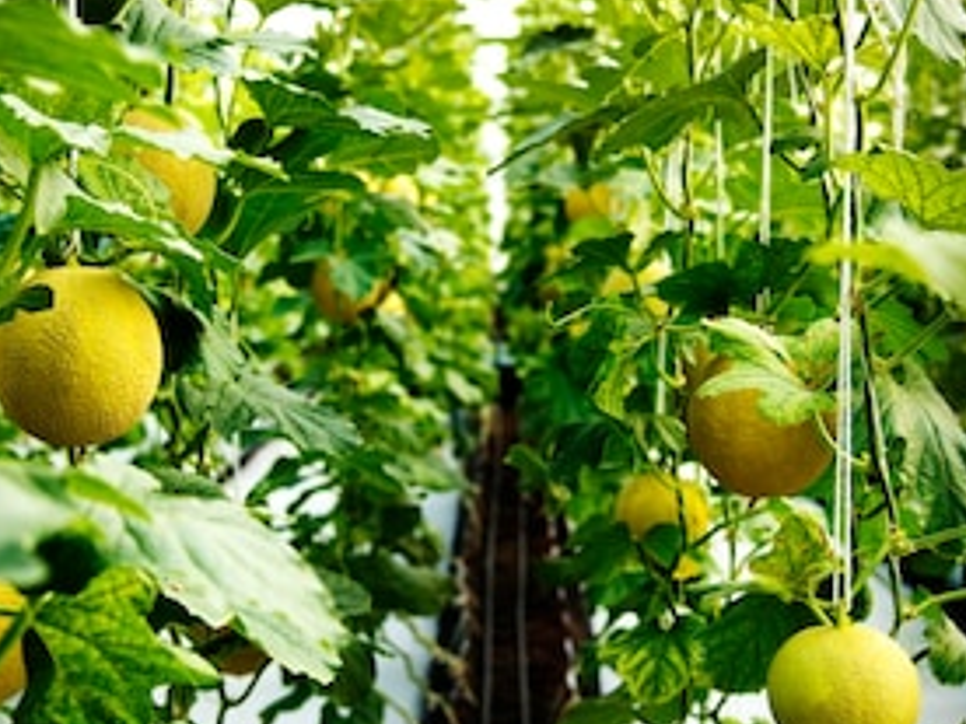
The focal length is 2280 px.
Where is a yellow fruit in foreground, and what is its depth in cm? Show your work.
Location: (78, 358)
Edges: (29, 431), (127, 281)
Size in pixels = √((127 - 29)² + (431 - 281)²) = 179 px
Physical size ≈ 14.0 cm
Depth = focal length × physical size / size in pixels = 2280 × 14.0 / 179 = 178.3 cm
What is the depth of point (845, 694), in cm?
182.9
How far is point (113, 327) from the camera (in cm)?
178.8
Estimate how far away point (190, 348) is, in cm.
230.9
